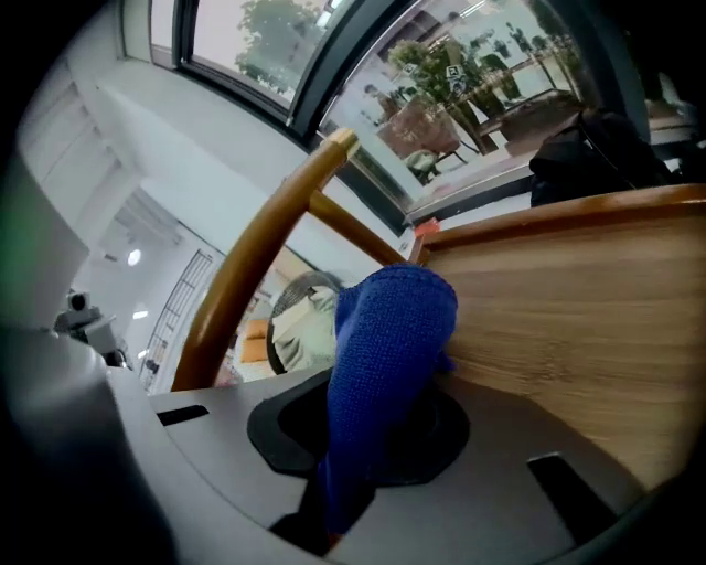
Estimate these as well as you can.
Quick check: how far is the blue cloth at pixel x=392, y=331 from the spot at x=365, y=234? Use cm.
~9.9 cm.
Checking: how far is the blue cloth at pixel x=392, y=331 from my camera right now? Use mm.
~56 mm.
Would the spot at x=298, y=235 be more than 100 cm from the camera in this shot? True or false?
False.
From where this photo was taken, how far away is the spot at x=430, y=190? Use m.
~0.804 m.
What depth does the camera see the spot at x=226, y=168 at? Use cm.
~39.6 cm.
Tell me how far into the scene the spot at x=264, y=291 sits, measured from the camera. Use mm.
~1487 mm.
